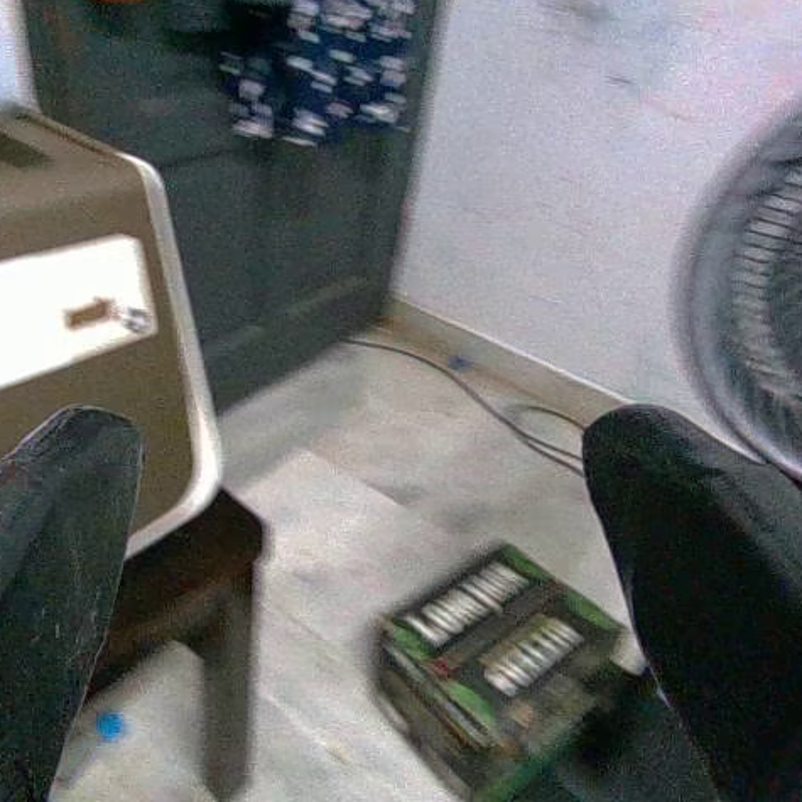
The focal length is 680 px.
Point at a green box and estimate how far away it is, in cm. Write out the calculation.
Position in the image: (492, 642)
Endpoints: (414, 741), (574, 591)
Span in the image = sqrt((574 - 414)^2 + (741 - 591)^2) = 219 px
Real span ≈ 25.8 cm
Distance from the camera = focal length * real span / span in the image = 680 * 25.8 / 219 = 80.1 cm
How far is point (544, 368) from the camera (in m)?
1.313
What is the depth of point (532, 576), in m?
0.837
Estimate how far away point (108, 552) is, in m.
0.089
